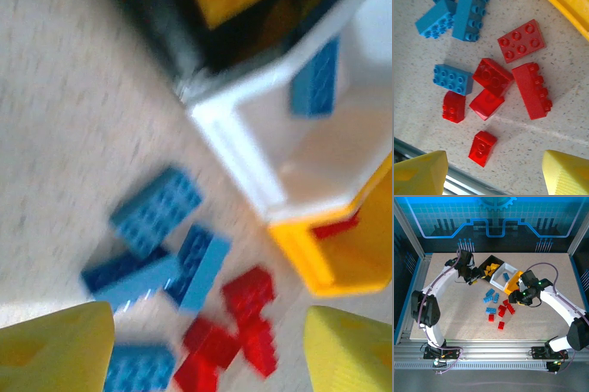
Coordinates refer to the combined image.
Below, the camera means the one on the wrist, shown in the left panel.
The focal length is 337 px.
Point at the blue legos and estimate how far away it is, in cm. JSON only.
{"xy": [157, 209], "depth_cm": 22.9}
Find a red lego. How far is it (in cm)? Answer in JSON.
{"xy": [332, 228], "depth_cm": 34.0}
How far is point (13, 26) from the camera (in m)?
0.179
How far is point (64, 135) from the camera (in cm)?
20.6
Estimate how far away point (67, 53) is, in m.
0.196
